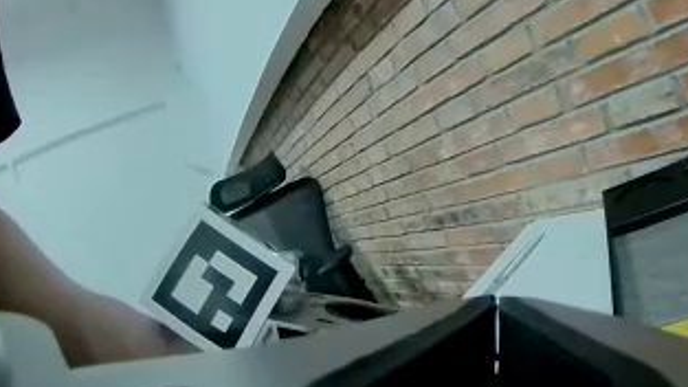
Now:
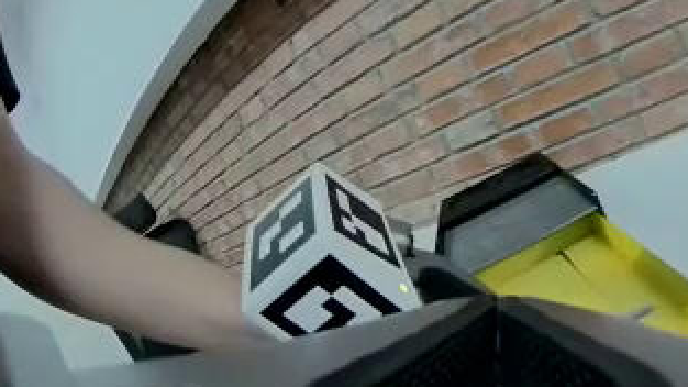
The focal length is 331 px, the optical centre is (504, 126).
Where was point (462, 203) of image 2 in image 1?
[635, 199]
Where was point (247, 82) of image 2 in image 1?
[377, 42]
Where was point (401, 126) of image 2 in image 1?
[551, 93]
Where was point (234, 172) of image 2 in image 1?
[363, 136]
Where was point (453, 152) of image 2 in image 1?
[616, 129]
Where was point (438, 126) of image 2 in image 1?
[599, 95]
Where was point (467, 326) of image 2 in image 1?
on the gripper
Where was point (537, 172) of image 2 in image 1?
out of view
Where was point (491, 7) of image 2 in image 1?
out of view
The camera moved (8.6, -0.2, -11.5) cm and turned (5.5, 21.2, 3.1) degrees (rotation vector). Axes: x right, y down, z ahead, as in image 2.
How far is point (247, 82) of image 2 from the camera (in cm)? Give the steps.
Match in image 1: (377, 42)
Lens distortion: too large to triangulate
Estimated depth: about 73.4 cm
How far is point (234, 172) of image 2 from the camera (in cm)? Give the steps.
Match in image 1: (363, 136)
Lens distortion: too large to triangulate
Estimated depth: about 82.9 cm
